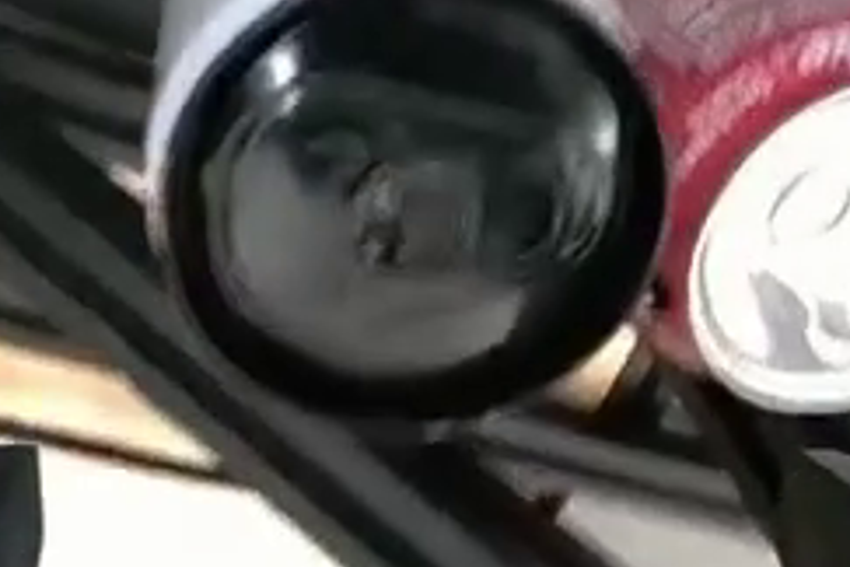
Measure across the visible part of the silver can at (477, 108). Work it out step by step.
Real span ≈ 5.1 cm
Endpoints: (154, 74), (655, 128)
Apparent span = √((655 − 154)² + (128 − 74)²) = 504 px
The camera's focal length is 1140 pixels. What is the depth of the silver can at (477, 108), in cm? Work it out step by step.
Depth = focal length × real span / apparent span = 1140 × 5.1 / 504 = 11.5 cm
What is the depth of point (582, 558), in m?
0.160
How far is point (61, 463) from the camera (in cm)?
32.2
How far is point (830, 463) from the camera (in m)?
0.097
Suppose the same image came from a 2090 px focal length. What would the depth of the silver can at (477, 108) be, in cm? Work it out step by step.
Depth = focal length × real span / apparent span = 2090 × 5.1 / 504 = 21.1 cm
